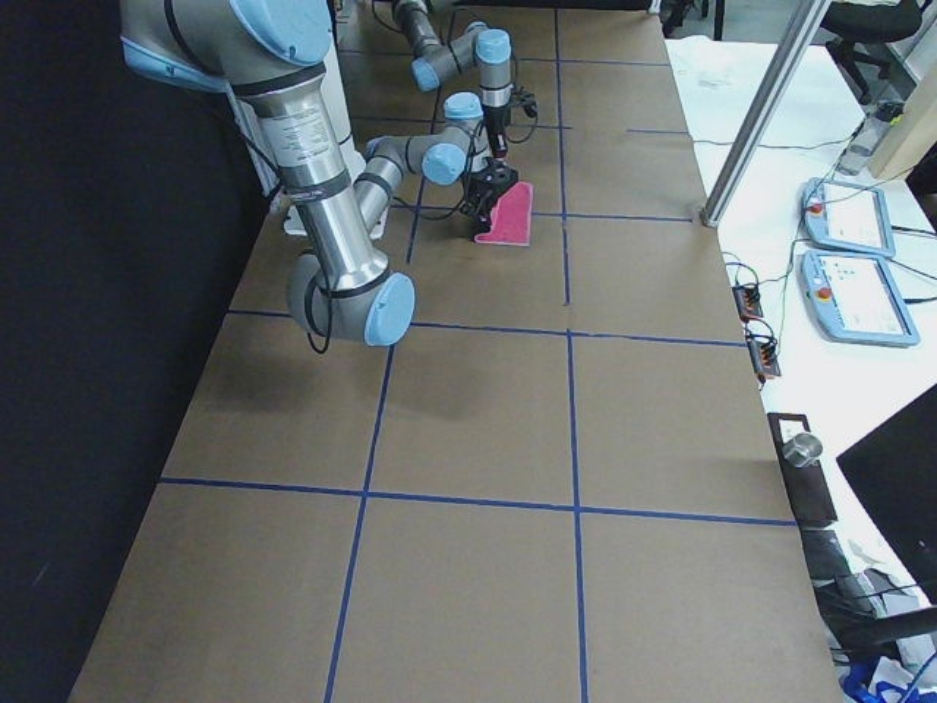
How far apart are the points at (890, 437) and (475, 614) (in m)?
0.743
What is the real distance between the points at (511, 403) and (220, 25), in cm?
80.6
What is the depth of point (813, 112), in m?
1.943
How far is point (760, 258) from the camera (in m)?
1.512
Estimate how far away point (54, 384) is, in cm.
86.3
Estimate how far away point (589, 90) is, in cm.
181.8
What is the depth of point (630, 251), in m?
1.393
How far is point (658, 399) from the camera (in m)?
1.142
